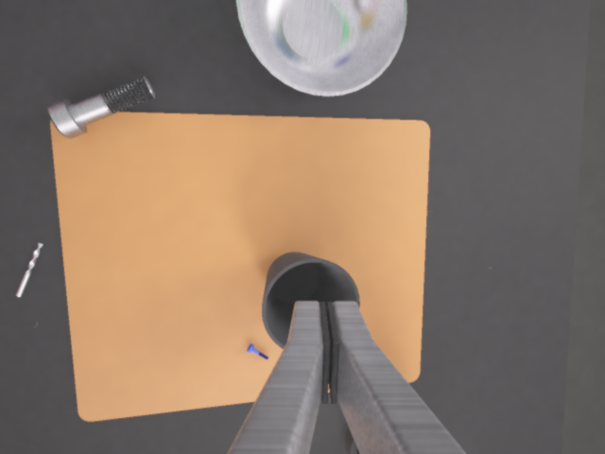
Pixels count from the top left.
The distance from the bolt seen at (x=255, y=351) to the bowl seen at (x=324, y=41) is 0.331 metres.
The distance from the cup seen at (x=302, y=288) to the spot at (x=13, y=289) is 0.278 metres.
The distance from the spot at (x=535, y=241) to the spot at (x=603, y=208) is 1.269 metres.
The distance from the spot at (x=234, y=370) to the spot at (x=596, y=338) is 1.677 metres.
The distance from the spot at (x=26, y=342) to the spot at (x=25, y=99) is 0.229 metres.
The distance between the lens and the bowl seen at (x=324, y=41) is 0.363 metres.
